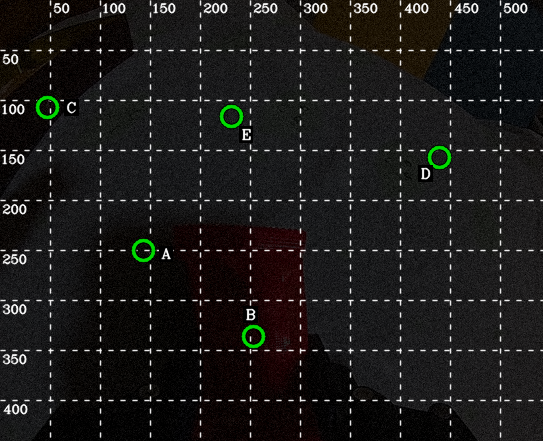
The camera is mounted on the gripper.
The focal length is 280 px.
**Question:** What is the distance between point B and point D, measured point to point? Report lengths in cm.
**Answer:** A straight line from point B to point D would be 22.5 centimetres long.

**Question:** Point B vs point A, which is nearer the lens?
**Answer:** Comparing point B and point A, the smaller distance from the camera belongs to point B.

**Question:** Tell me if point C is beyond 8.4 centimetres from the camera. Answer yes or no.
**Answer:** yes

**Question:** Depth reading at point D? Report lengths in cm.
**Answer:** The camera sees point D at a depth of 21.4 centimetres.

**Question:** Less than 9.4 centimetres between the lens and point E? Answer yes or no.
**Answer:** no

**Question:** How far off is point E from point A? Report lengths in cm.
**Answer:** The straight-line distance between point A and point E is 11.6 centimetres.

